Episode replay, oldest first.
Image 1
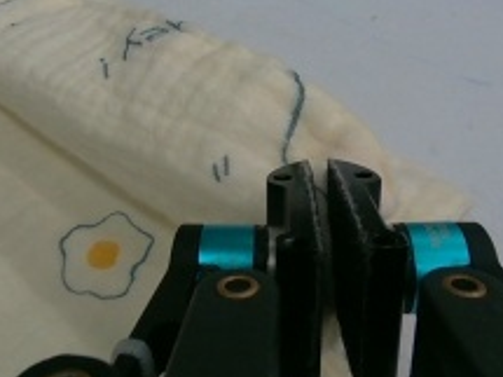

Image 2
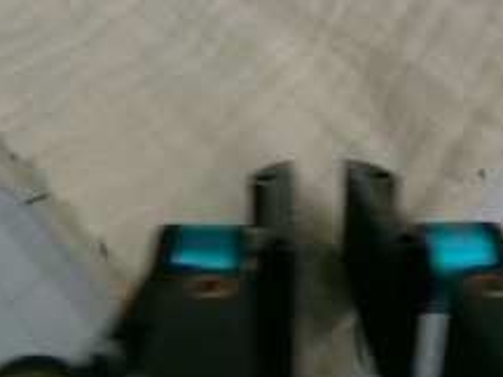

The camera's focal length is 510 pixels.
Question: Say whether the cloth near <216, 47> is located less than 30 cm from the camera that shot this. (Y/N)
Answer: Y

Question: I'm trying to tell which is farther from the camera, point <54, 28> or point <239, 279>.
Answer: point <54, 28>

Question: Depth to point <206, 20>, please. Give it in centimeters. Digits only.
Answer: 14.7

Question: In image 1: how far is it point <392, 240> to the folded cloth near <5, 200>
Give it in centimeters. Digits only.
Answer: 13.3

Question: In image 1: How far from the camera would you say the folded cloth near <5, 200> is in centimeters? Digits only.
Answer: 16.5

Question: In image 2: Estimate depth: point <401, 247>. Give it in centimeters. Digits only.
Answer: 7.2

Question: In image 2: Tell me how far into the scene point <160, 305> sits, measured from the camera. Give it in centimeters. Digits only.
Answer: 6.6

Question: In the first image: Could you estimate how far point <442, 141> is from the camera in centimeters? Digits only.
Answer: 18.7

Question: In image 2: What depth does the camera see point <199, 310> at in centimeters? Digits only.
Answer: 6.3

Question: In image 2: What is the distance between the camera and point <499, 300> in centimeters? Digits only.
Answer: 6.3

